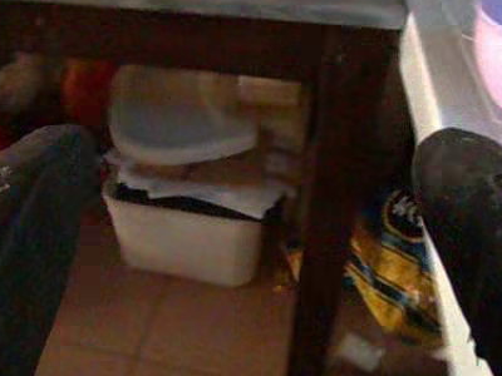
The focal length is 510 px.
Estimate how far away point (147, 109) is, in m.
1.019
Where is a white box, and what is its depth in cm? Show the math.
Pixel: (168, 241)
Endpoints: (112, 219), (258, 262)
Size in the image = √((258 - 112)² + (262 - 219)²) = 152 px
Physical size ≈ 29.1 cm
Depth = focal length · physical size / size in the image = 510 · 29.1 / 152 = 97.6 cm
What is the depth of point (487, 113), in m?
0.295
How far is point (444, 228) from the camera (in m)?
0.088
